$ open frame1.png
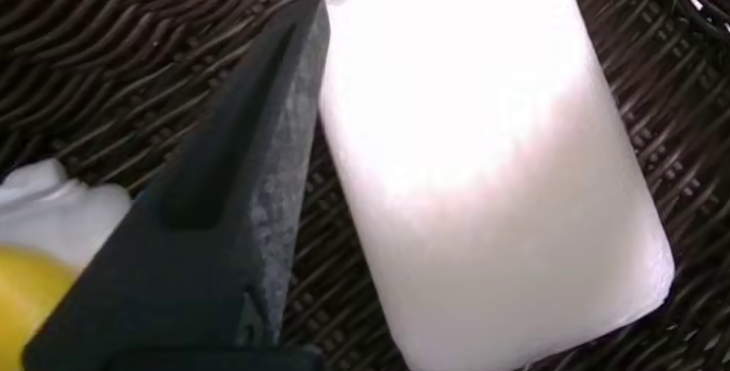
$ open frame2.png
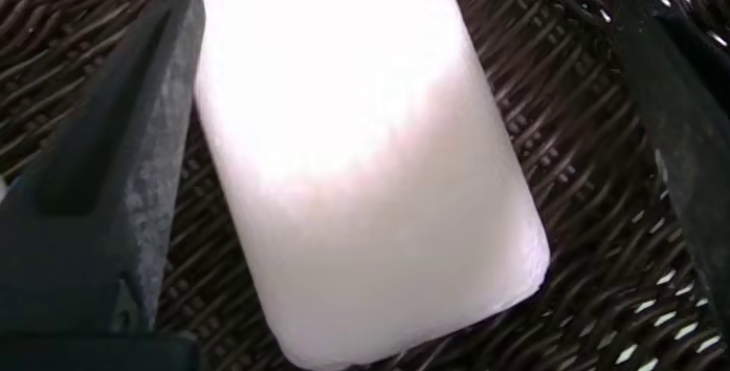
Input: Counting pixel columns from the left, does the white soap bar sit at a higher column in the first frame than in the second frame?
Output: Yes
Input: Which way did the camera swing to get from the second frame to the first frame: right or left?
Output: Left
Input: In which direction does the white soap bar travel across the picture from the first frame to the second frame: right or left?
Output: Left
